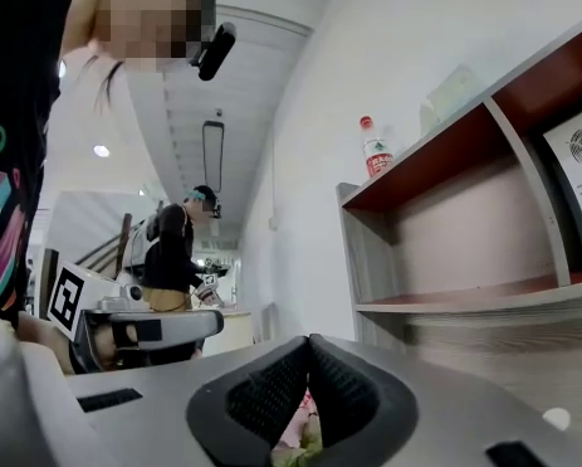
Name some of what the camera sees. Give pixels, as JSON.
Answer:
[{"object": "flowers", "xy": [297, 428]}]

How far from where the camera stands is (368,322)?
0.354 m

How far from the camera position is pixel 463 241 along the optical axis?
0.922ft

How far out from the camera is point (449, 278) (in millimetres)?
302

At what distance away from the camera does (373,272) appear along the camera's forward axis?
0.401 meters

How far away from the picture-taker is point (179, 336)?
0.141 meters

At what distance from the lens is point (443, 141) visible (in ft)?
0.786

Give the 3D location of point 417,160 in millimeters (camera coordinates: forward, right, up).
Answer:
(290, 228, 135)

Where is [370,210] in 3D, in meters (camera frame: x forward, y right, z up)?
(0.461, 0.203, 0.059)

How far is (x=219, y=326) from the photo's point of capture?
16.2cm

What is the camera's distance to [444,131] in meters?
0.222
